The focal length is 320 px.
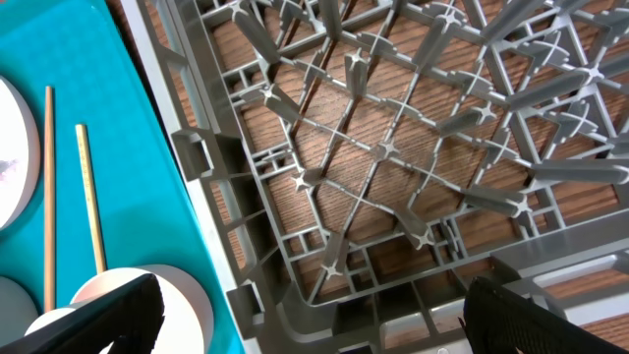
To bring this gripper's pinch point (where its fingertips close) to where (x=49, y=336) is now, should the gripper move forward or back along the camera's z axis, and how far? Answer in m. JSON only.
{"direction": "back", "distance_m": 0.035}

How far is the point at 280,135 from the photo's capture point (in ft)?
0.89

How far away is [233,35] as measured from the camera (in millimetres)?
278

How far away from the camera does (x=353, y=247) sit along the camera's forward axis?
0.860ft

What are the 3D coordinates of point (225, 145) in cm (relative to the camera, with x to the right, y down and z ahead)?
(-6.2, -2.2, 23.0)

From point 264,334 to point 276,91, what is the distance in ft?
0.47

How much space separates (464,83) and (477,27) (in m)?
0.05

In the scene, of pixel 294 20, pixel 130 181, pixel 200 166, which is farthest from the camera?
pixel 130 181

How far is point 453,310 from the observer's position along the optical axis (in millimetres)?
200

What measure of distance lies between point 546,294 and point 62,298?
0.40m

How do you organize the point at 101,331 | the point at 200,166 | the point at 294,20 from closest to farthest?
1. the point at 101,331
2. the point at 200,166
3. the point at 294,20

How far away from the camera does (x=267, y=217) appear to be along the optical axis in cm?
27.0

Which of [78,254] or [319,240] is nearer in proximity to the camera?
[319,240]

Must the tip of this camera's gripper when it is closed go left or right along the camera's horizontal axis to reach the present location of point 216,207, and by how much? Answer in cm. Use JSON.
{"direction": "left", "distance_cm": 5.5}

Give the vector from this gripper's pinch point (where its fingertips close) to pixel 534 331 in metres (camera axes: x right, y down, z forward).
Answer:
(0.047, -0.002, -0.028)

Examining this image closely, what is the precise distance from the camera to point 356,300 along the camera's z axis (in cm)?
26.0

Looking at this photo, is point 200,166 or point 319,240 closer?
point 200,166

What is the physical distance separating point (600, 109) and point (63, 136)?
1.474 ft

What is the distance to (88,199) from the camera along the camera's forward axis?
0.978ft

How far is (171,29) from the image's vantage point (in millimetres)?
215

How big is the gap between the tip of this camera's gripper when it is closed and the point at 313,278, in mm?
184

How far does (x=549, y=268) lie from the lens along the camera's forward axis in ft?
0.63

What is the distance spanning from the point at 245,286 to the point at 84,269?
21.4 cm

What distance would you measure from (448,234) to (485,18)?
0.542 feet

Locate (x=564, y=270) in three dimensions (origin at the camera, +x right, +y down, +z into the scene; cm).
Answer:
(15.1, 5.7, 18.9)

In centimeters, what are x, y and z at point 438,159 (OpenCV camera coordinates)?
(10.1, -1.3, 25.3)

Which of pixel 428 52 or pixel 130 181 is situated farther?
pixel 130 181
